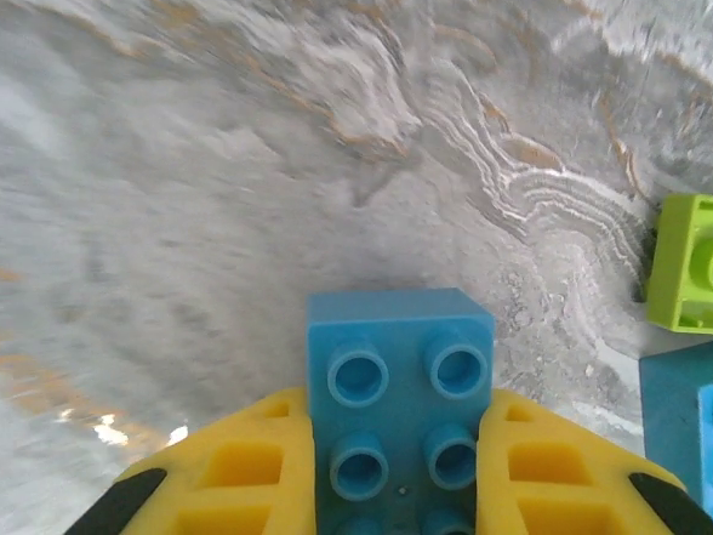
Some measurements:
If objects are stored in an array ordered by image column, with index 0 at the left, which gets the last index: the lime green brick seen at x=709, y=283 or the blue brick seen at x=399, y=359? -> The lime green brick
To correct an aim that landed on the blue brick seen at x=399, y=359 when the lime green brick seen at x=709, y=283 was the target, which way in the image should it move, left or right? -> Right
